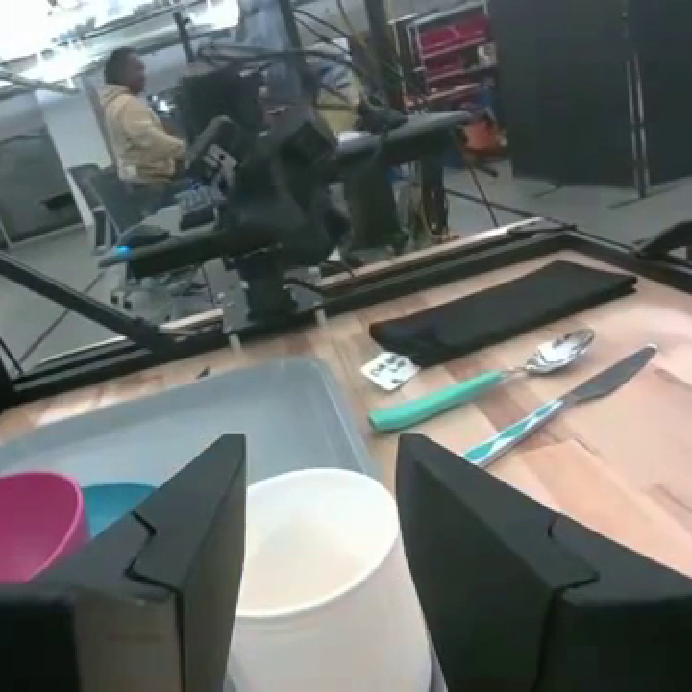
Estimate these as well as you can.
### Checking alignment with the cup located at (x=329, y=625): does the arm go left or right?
From what I can see, right.

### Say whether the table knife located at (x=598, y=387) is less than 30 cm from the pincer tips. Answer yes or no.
no

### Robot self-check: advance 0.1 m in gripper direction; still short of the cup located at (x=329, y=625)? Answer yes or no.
no

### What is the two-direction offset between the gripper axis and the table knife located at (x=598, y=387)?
It's 23.8 cm to the right and 13.1 cm down in the gripper's frame.

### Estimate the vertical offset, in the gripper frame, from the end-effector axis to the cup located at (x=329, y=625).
The up/down move of the end effector in its own frame that lines it up with the cup located at (x=329, y=625) is 10.9 cm down.

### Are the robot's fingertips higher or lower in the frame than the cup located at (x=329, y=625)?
In the frame, the robot's fingertips appear higher than the cup located at (x=329, y=625).

